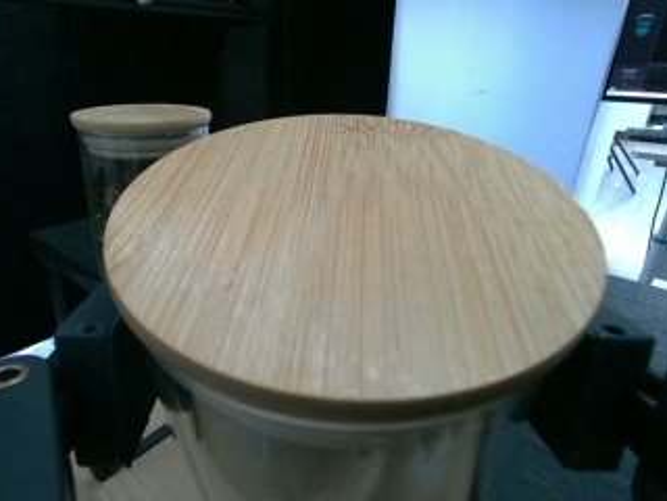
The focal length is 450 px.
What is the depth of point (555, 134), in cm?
150.1
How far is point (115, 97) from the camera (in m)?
1.204
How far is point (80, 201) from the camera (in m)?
1.218
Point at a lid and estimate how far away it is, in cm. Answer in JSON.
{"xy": [124, 120], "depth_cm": 20.5}
